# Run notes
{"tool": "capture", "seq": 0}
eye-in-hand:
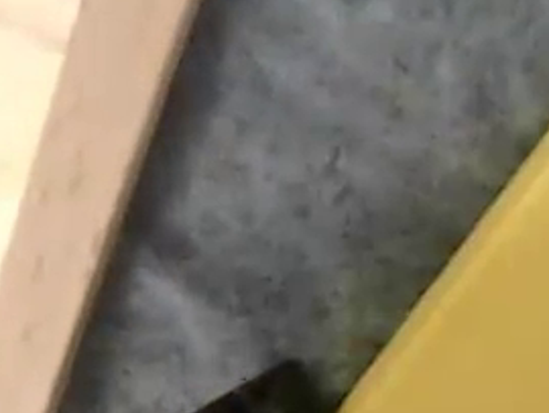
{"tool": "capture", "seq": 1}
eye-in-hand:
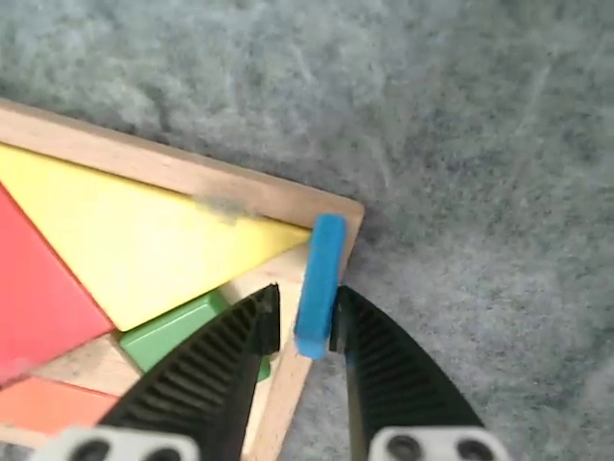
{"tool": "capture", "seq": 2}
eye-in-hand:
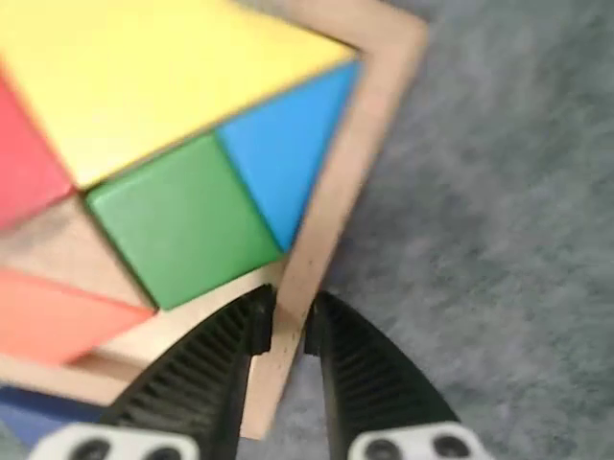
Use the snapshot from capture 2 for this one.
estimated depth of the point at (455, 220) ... 120 mm
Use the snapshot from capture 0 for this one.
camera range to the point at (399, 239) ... 250 mm
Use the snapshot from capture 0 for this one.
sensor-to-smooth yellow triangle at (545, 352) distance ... 238 mm
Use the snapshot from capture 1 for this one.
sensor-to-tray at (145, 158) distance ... 125 mm
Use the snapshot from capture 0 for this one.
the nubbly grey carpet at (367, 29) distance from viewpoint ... 230 mm
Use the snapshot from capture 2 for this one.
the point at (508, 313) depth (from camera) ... 128 mm
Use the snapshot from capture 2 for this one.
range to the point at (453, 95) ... 109 mm
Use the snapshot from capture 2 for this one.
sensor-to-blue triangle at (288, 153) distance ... 113 mm
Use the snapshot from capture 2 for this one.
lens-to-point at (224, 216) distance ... 117 mm
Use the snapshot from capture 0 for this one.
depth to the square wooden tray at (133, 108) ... 224 mm
